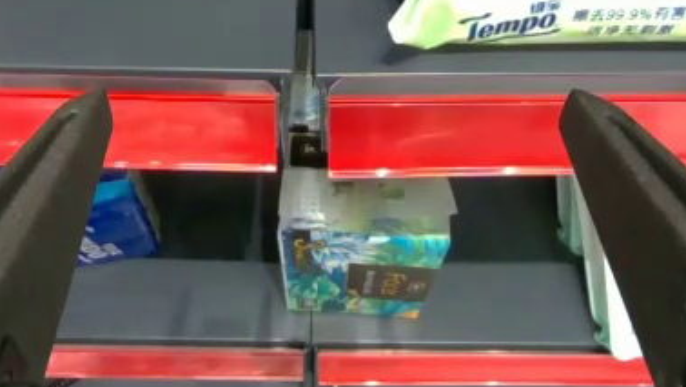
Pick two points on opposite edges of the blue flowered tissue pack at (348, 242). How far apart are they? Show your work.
Real span ≈ 13.1 cm
Endpoints: (279, 238), (448, 250)
Span in the image = √((448 − 279)² + (250 − 238)²) = 169 px
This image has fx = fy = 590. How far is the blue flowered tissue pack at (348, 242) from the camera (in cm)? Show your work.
Depth = focal length × real span ÷ span in the image = 590 × 13.1 ÷ 169 = 45.7 cm
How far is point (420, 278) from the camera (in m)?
0.51
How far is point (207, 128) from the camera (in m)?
0.27
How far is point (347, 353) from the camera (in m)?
0.59
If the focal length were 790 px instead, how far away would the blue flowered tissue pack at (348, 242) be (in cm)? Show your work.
Depth = focal length × real span ÷ span in the image = 790 × 13.1 ÷ 169 = 61.2 cm
